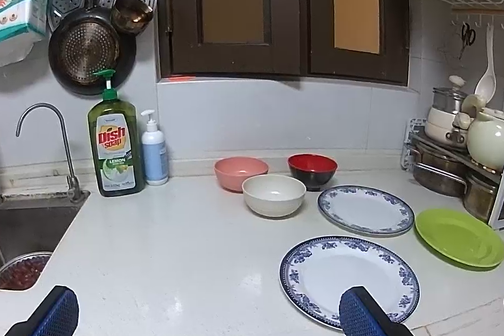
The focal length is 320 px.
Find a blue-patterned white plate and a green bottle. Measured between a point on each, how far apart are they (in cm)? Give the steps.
Blue-patterned white plate: pixel (319, 270), depth ≈ 44.6 cm
Green bottle: pixel (113, 119), depth ≈ 64.2 cm
Offset across the image ≈ 46.1 cm
Depth offset = 64.2 − 44.6 = 19.6 cm
Total distance = √(offset across the image² + depth offset²) = √(46.1² + 19.6²) = 50.1 cm
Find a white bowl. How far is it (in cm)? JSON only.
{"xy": [268, 189], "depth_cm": 66.6}
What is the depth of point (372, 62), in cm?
77.7
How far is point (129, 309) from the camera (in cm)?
39.5
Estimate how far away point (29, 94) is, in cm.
70.3
